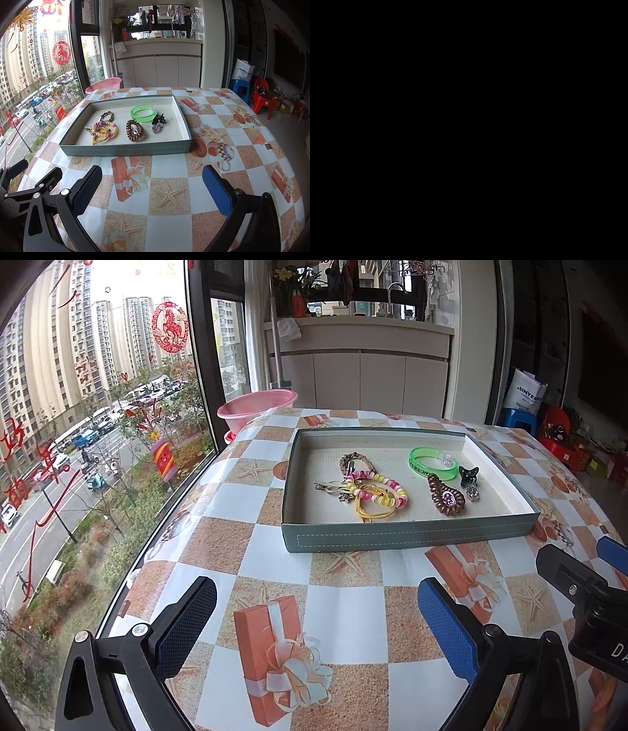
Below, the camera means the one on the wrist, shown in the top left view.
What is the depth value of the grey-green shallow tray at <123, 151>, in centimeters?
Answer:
~22.0 centimeters
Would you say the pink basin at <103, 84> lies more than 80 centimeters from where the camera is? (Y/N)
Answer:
Y
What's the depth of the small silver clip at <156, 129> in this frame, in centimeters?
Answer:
~27.8 centimeters
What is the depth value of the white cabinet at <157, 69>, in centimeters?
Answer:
~137.7 centimeters
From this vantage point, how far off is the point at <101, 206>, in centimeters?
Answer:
~15.3 centimeters
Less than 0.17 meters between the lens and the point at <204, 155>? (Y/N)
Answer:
N
